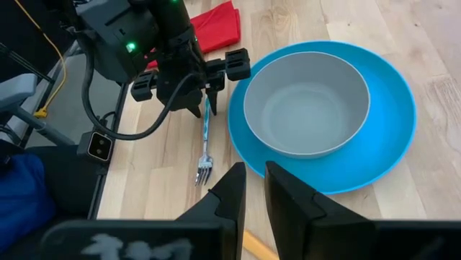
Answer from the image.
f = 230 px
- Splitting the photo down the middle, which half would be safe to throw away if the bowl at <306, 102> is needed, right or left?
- Left.
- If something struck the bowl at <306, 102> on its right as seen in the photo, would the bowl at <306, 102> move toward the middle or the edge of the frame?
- The middle.
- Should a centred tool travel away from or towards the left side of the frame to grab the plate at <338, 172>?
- Away from.
